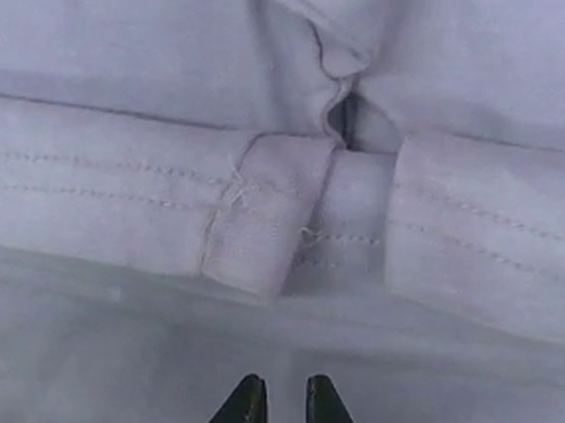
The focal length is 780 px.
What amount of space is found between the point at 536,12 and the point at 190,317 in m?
0.098

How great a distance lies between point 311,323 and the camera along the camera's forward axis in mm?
169

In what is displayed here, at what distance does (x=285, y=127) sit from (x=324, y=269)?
3.1 centimetres

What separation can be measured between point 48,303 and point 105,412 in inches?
1.17

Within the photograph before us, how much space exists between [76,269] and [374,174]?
0.072 m

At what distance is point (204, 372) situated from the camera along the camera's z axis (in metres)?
0.180

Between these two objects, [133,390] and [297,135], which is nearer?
[297,135]

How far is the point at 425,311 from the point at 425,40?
0.055 m

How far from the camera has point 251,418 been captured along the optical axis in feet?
0.400

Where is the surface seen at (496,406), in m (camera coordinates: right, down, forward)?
(0.046, 0.042, 0.163)

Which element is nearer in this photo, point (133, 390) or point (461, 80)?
point (461, 80)

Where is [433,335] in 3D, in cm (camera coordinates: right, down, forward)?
(3.2, 2.6, 16.2)

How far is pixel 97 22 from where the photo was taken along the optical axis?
0.585ft

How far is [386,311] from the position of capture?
0.163 meters

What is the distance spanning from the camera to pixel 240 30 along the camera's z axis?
0.166m

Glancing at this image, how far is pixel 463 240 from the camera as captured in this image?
143mm

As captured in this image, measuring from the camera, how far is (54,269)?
0.589 feet

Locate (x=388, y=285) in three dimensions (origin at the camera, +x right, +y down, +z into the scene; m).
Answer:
(0.021, 0.015, 0.150)

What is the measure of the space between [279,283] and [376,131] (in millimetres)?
38

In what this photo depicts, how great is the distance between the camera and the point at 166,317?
0.180 meters
